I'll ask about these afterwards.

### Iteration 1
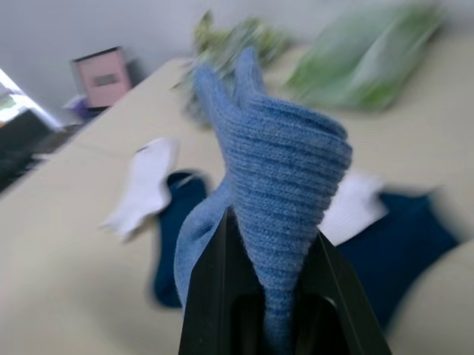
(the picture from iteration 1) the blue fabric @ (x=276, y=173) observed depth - 5.8 centimeters
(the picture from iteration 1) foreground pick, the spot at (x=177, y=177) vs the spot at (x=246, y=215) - the spot at (x=246, y=215)

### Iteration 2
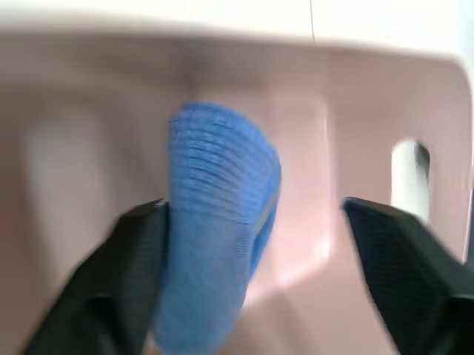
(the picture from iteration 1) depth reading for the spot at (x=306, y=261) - 6.3 centimeters
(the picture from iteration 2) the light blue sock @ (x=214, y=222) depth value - 9.2 centimeters
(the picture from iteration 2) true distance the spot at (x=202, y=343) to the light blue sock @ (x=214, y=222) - 4.3 centimeters
